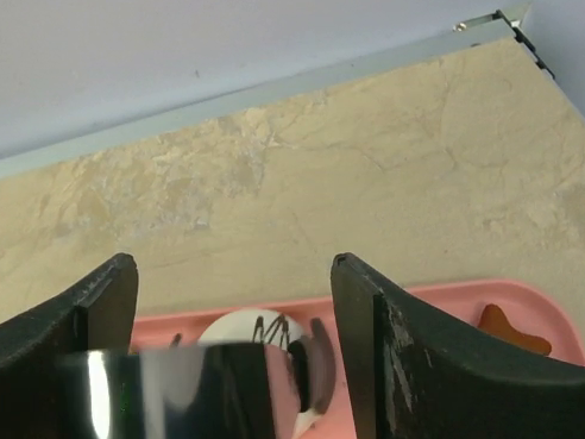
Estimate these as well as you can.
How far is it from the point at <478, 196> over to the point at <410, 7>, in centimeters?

~16.0 centimeters

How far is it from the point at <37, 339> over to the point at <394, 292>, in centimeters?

~7.1 centimeters

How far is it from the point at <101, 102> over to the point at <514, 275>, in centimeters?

~29.0 centimeters

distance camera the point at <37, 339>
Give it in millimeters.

~81 millimeters

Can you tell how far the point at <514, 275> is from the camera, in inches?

~12.0 inches

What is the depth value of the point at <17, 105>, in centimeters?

~33.3 centimeters

